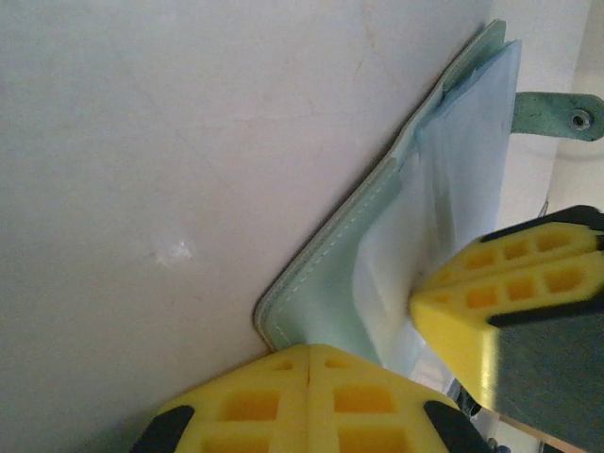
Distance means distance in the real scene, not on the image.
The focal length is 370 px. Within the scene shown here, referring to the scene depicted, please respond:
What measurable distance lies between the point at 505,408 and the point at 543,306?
0.040 meters

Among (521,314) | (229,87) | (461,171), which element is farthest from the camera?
(461,171)

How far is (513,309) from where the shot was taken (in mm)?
110

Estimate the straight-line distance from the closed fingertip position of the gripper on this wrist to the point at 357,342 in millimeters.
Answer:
28

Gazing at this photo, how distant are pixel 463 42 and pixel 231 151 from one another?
0.395 feet

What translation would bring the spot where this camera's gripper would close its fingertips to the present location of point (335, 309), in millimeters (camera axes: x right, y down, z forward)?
(8, -12, 9)

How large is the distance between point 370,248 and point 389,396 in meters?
0.048

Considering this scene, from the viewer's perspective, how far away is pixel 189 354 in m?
0.068

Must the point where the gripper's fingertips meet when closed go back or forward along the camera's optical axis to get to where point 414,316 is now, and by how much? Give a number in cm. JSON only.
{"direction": "forward", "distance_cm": 4.8}

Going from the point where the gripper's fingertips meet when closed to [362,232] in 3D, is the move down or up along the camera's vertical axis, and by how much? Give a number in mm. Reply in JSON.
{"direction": "up", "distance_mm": 33}

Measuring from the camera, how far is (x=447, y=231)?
0.529ft

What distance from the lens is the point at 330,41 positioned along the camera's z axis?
0.261 feet

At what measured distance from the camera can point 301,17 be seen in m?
0.071

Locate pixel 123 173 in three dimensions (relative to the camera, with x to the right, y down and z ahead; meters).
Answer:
(-0.025, -0.007, 0.051)

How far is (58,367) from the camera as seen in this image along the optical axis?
0.164ft

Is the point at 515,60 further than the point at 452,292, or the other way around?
the point at 515,60

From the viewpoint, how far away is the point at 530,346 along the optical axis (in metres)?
0.105

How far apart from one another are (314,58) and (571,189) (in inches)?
25.03

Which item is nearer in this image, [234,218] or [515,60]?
[234,218]

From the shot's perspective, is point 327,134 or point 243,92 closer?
point 243,92

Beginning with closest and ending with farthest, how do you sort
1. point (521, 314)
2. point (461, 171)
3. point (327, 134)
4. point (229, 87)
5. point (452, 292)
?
point (229, 87) < point (327, 134) < point (521, 314) < point (452, 292) < point (461, 171)

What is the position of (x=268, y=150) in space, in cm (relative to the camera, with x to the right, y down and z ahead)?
(-0.7, -1.5, 7.2)

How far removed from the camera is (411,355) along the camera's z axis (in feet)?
0.533

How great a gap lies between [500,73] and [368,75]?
96 mm

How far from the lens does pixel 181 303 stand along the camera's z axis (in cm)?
6.4

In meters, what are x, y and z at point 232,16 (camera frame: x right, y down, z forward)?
(-0.011, -0.034, 0.059)
